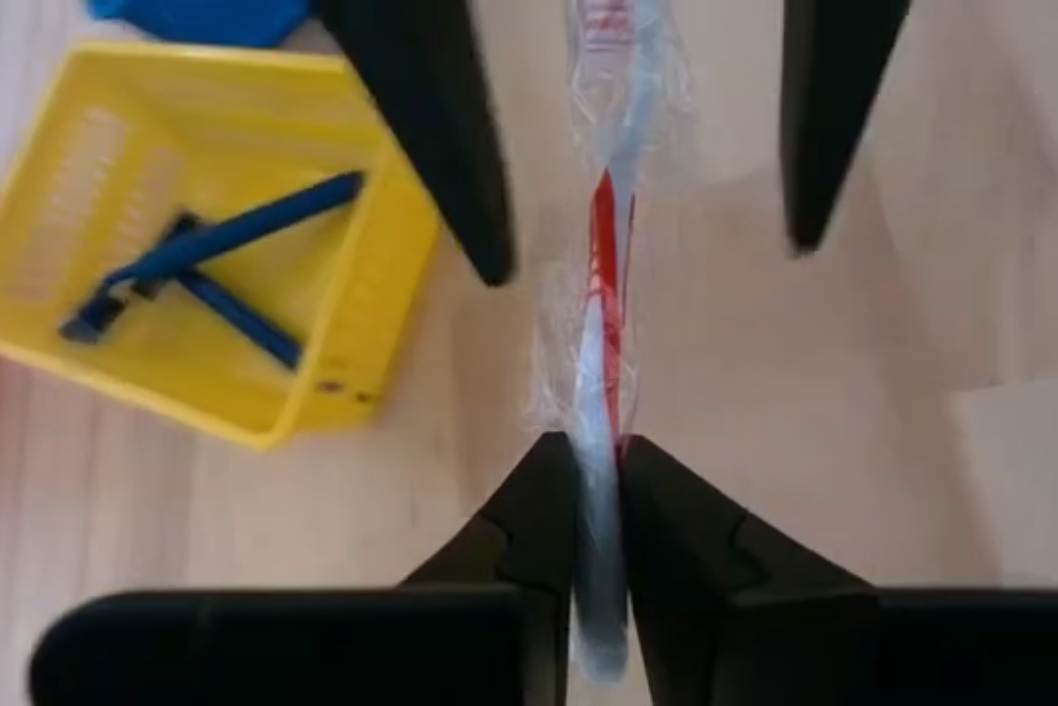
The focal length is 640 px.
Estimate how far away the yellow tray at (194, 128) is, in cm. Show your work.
Actual size ≈ 14.8 cm
Edge pixels: (23, 154), (415, 297)
Size in pixels = √((415 − 23)² + (297 − 154)²) = 417 px
Distance from the camera = focal length × actual size / size in pixels = 640 × 14.8 / 417 = 22.7 cm
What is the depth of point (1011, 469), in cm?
16.1
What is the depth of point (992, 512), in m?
0.160
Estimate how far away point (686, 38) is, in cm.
22.0
